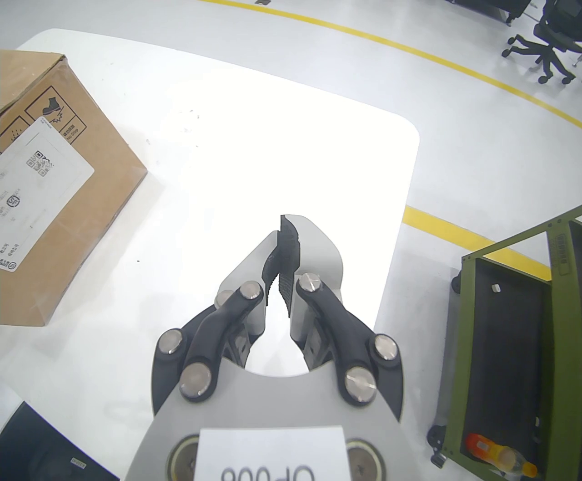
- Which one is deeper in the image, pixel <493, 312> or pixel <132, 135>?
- pixel <493, 312>
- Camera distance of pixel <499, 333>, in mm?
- about 697 millimetres
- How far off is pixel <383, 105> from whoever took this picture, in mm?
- about 1292 millimetres
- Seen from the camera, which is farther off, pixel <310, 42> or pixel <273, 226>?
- pixel <310, 42>
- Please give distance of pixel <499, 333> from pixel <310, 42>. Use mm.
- about 2019 millimetres
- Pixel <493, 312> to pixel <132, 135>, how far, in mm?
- about 1164 millimetres
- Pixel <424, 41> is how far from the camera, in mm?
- about 1623 millimetres
